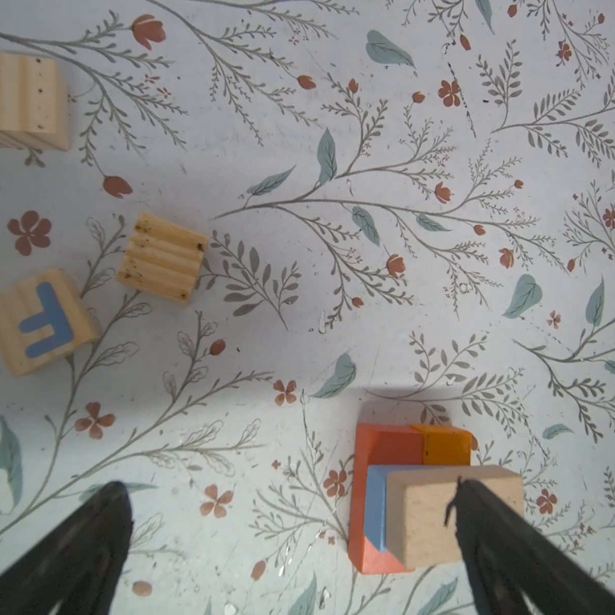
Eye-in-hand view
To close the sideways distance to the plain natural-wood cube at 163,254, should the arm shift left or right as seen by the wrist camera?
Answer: left
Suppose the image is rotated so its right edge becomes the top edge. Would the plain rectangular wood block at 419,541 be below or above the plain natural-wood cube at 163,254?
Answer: above
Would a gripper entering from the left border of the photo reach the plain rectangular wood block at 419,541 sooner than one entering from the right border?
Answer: no
